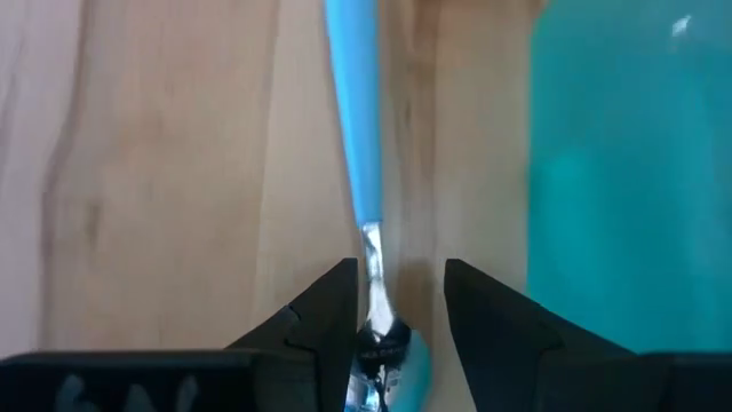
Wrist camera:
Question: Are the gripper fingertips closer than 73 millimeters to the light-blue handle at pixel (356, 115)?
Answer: yes

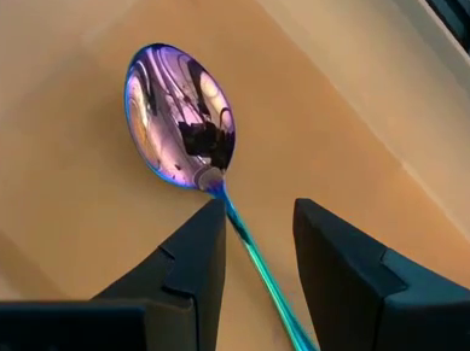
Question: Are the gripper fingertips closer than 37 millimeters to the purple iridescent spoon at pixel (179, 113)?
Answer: no

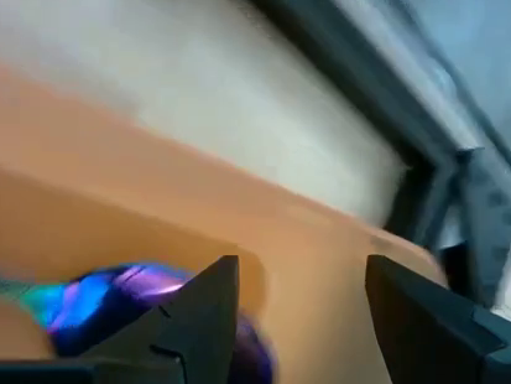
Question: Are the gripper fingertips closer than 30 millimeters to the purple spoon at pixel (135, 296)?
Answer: no

